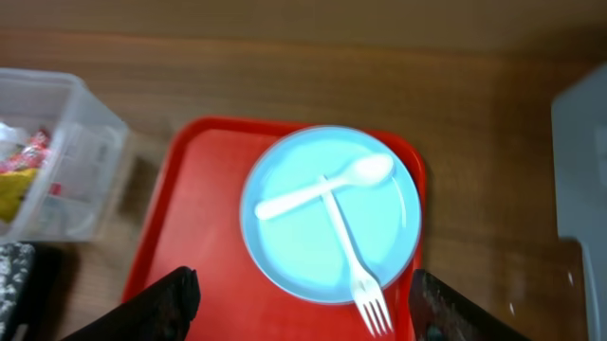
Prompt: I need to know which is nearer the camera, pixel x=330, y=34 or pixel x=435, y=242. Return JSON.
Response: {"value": "pixel x=435, y=242"}

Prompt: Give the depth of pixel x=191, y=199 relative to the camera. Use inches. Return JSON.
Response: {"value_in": 14.6}

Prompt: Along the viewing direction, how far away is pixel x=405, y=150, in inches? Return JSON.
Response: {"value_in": 13.6}

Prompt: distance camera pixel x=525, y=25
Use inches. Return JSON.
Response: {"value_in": 12.9}

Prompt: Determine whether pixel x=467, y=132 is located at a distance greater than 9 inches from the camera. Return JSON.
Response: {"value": true}

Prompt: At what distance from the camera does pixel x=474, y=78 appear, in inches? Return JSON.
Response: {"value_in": 14.9}

